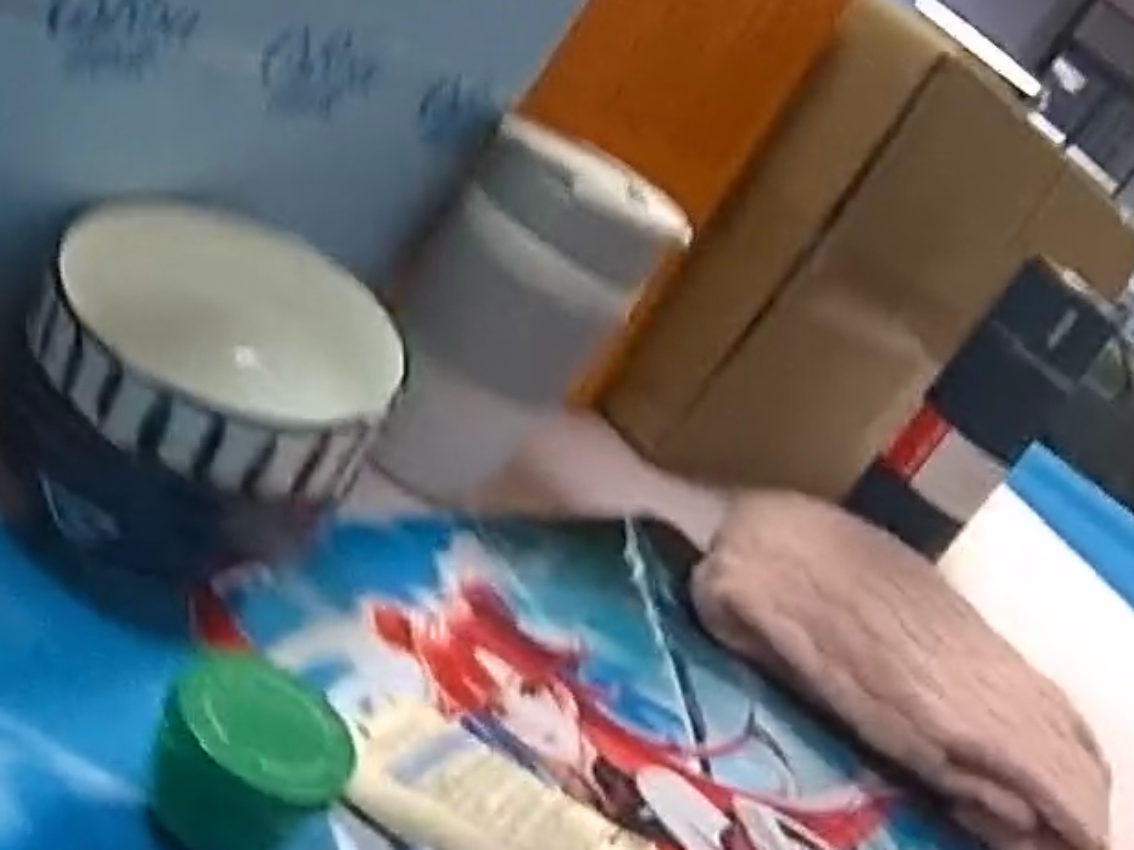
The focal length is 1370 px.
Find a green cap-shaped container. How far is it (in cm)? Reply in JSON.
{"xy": [244, 751], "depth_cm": 31.0}
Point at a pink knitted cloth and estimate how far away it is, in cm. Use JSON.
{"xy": [901, 696], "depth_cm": 58.6}
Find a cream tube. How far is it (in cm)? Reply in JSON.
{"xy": [518, 825], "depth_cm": 37.0}
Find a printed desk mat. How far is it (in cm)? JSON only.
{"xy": [41, 841], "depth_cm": 30.3}
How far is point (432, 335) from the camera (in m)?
0.527
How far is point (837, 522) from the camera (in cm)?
67.4
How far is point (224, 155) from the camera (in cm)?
41.9
